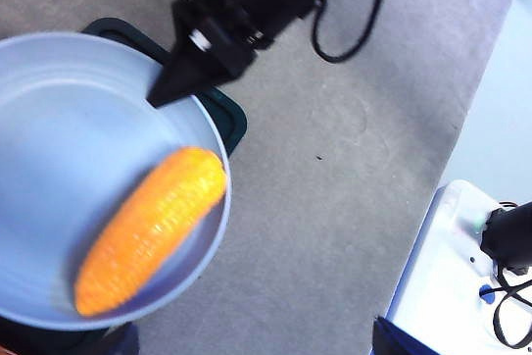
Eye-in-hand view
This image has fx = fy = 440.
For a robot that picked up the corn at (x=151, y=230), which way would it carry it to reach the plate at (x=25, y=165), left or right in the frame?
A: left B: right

A

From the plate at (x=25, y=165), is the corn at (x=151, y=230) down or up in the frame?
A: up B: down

B

